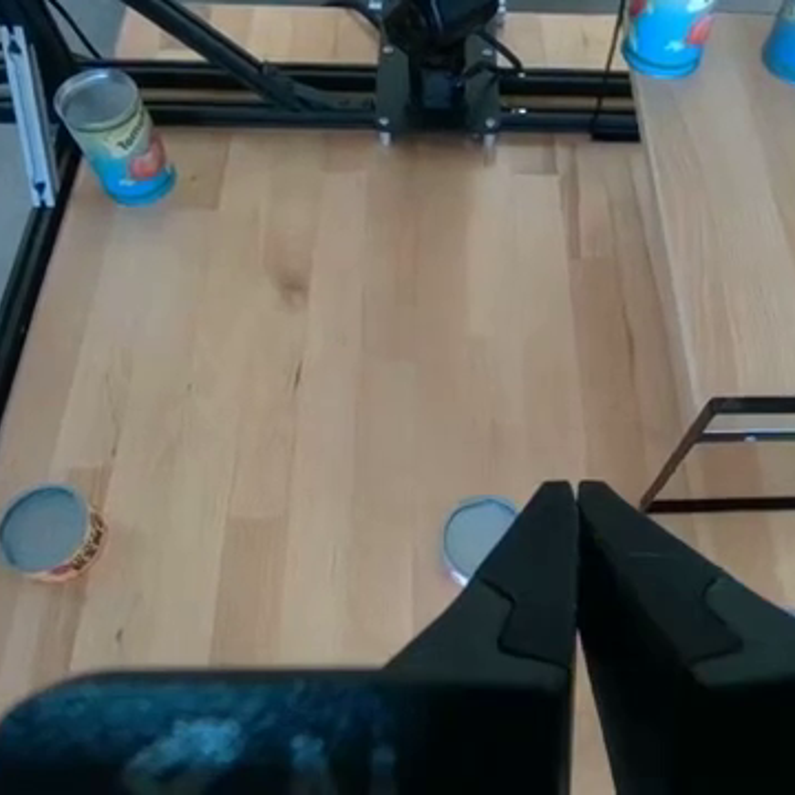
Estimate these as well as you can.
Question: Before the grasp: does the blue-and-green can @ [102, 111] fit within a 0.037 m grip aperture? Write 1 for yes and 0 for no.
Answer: 0

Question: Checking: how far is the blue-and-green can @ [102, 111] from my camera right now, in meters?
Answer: 0.603 m

